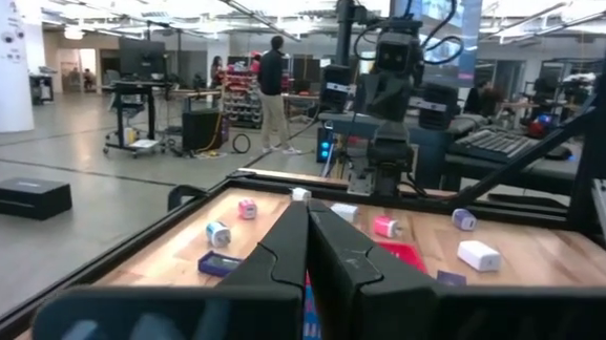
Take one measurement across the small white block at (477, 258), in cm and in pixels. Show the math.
Real size ≈ 3.9 cm
Edge pixels: (473, 267), (485, 244)
Size in the image = sqrt((485 - 473)^2 + (267 - 244)^2) = 26 px
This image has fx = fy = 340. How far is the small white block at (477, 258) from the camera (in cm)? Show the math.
Depth = focal length * real size / size in the image = 340 * 3.9 / 26 = 51.0 cm
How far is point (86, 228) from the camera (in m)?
2.347
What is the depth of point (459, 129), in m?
1.019
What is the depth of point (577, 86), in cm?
428.1
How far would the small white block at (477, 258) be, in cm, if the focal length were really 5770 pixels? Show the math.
Depth = focal length * real size / size in the image = 5770 * 3.9 / 26 = 865.5 cm
